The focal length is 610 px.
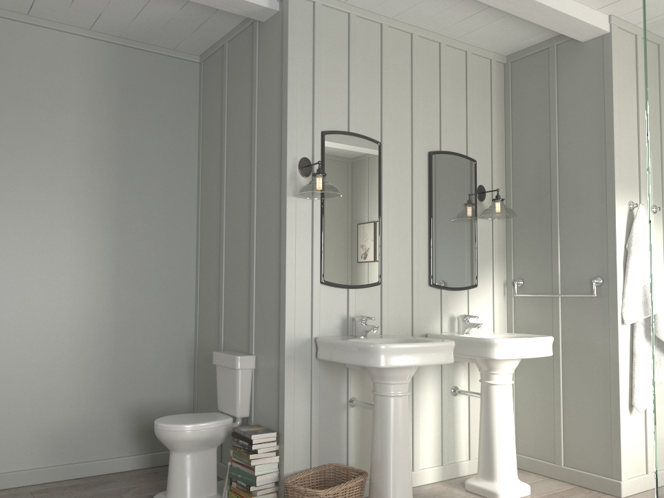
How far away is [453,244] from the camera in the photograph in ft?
12.8

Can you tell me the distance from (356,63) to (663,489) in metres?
2.68

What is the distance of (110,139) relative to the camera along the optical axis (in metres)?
3.82

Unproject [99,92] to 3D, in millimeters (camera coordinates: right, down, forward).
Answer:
(-1476, -995, 3803)

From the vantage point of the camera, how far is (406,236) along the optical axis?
368 cm

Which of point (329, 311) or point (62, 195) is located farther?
point (62, 195)

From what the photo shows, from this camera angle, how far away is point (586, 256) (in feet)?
12.3

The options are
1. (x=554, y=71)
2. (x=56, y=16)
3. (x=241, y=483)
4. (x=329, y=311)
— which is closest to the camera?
(x=241, y=483)

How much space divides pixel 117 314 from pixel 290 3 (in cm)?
213

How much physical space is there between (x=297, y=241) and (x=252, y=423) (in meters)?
1.06

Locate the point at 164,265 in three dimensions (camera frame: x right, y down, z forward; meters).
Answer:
(-1.12, 0.11, 3.98)

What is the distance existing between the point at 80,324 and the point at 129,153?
1.14 metres

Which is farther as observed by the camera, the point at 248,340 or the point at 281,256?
the point at 248,340

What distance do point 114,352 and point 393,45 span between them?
8.41ft

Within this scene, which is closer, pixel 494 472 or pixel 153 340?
pixel 494 472

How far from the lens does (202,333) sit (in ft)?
13.1

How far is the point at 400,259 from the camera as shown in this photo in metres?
3.64

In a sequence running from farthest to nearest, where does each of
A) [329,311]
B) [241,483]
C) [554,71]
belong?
[554,71]
[329,311]
[241,483]

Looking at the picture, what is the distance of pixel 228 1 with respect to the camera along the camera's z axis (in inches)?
128

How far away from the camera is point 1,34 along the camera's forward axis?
11.4ft

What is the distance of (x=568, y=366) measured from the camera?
3.81 meters

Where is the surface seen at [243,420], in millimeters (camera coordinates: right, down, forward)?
(-510, 992, 3470)

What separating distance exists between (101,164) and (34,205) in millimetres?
486
